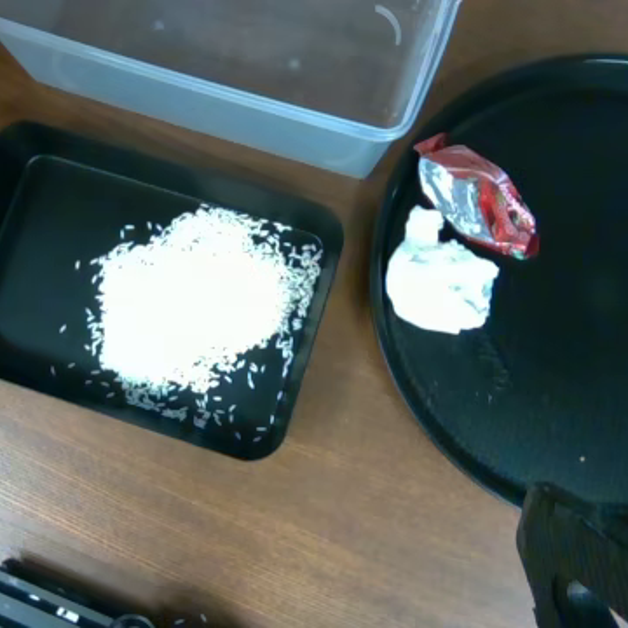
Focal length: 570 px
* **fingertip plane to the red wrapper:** 0.33 m
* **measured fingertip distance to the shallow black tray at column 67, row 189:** 0.40 m
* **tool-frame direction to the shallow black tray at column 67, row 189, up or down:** down
